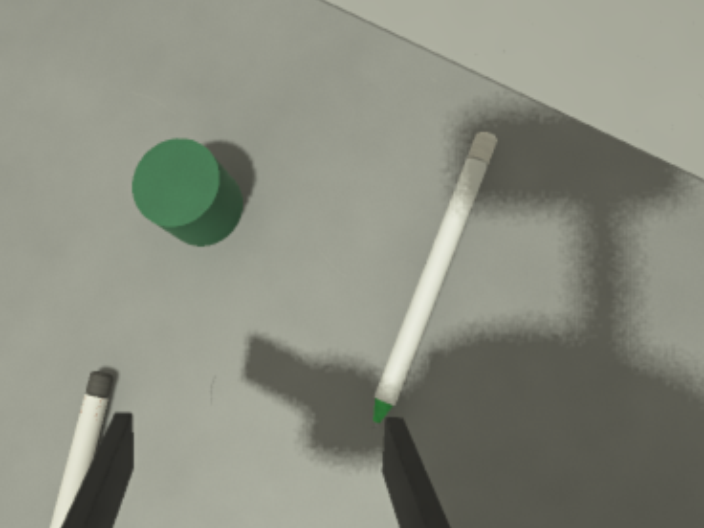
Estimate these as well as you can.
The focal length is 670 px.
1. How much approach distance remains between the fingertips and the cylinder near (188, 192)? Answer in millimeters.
78
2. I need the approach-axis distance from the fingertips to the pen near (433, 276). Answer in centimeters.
7.2
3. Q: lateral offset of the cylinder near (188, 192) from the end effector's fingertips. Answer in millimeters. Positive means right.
-25
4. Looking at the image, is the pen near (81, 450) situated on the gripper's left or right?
left
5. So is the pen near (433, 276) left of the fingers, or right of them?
right
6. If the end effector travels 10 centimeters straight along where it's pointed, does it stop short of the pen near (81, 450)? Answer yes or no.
No.
